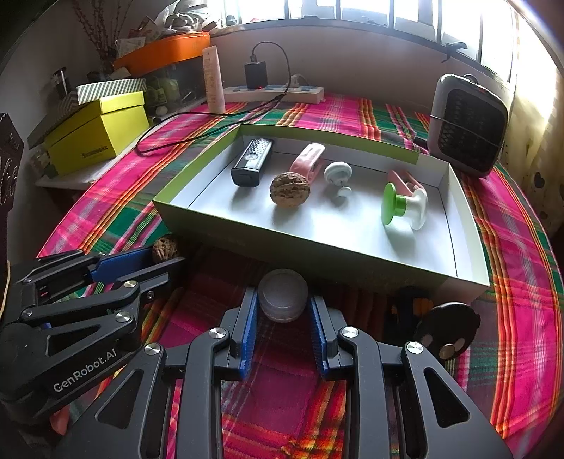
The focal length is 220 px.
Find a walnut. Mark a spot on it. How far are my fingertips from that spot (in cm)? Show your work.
Where the fingertips would meet: pixel (282, 296), depth ≈ 12.9 cm
Walnut: pixel (290, 188), depth ≈ 15.9 cm
Forward = object depth − fingertip depth = 15.9 − 12.9 = 3.0 cm
Right of the fingertips ≈ 0.7 cm
Down from the fingertips ≈ -7.2 cm
Distance = √(forward² + right² + down²) = √(3.0² + 0.7² + (-7.2)²) = 7.8 cm
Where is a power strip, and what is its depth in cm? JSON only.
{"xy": [306, 94], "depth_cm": 36.9}
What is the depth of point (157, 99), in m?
0.422
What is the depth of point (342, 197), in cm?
18.3
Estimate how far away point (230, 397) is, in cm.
9.1
